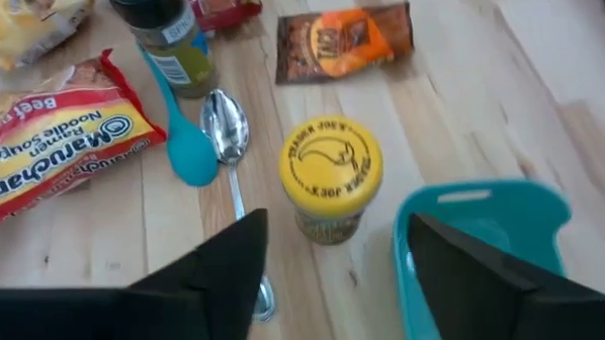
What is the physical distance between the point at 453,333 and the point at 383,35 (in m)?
0.25

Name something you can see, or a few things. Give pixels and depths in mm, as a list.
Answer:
- teal tub (513, 226): 222 mm
- yellow lid (330, 171): 150 mm
- metal spoon (228, 137): 264 mm

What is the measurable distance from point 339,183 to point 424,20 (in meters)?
0.24

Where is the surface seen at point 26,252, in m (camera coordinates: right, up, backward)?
(-0.214, -0.064, -0.258)

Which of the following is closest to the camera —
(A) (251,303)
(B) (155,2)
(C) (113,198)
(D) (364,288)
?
(A) (251,303)

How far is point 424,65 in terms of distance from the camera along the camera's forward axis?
29.5 centimetres

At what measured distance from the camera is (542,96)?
27.6 cm

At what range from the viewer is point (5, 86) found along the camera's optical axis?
12.43 inches

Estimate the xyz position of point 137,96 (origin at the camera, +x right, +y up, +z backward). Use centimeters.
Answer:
(-13.8, 6.1, -27.6)

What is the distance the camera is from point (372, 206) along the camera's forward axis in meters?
0.25

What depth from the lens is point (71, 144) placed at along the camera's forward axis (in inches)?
9.39

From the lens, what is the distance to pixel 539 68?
28.6 cm

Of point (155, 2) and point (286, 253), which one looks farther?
point (286, 253)

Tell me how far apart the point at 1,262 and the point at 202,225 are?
0.16m

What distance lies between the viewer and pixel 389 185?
0.26 m

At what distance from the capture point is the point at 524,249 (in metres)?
0.22

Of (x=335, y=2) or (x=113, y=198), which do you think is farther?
(x=335, y=2)

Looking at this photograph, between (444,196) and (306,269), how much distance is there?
0.11 m
